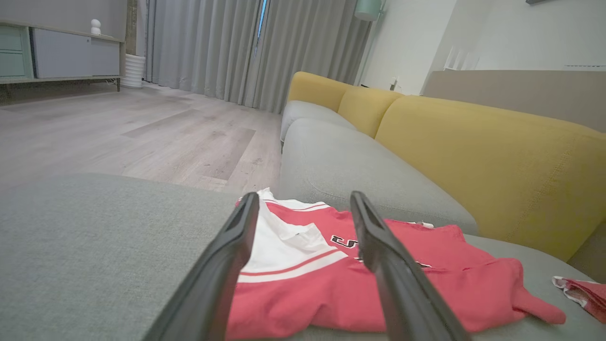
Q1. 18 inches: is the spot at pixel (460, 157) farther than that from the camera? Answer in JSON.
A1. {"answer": true}

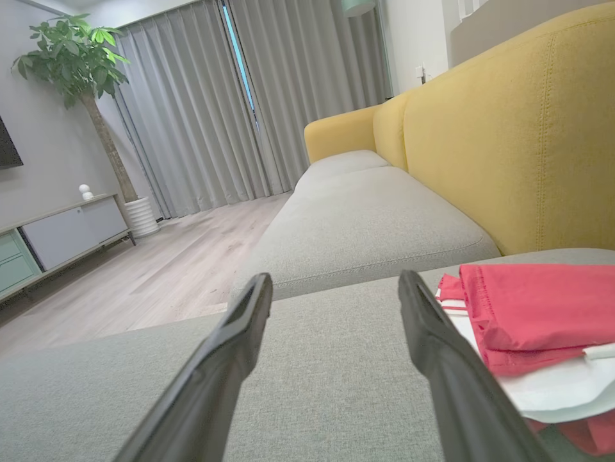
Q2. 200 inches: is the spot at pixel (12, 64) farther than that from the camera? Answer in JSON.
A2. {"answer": false}

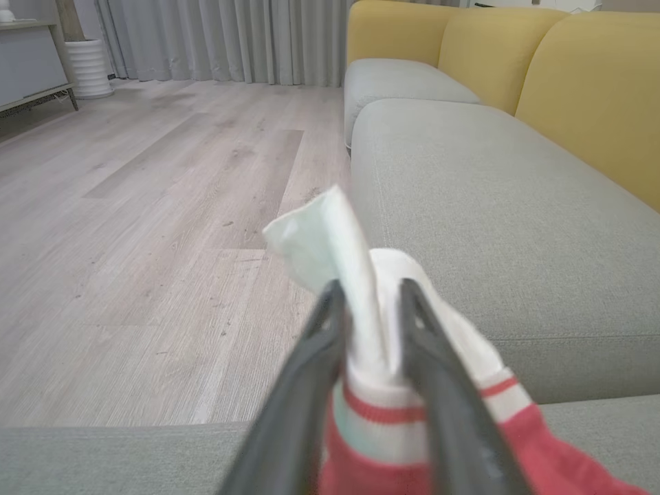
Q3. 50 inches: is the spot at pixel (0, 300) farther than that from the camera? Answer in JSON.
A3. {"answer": false}

